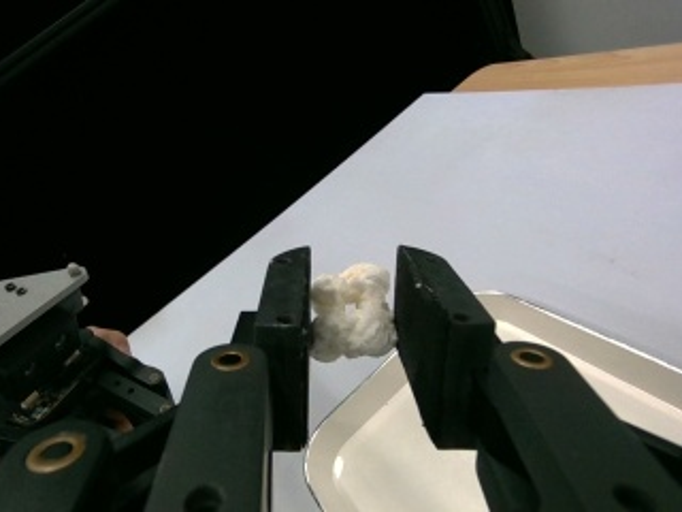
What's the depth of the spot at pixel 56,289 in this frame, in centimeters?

Close to 20.3 centimeters.

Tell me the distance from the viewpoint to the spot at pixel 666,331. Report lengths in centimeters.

I'd say 22.4 centimeters.

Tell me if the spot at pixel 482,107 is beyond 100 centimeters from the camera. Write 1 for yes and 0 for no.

0

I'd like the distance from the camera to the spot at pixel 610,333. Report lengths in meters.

Looks like 0.237 meters.

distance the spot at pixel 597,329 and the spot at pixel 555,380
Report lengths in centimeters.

Straight line: 20.5 centimeters.

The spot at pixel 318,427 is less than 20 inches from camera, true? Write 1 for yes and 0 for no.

1

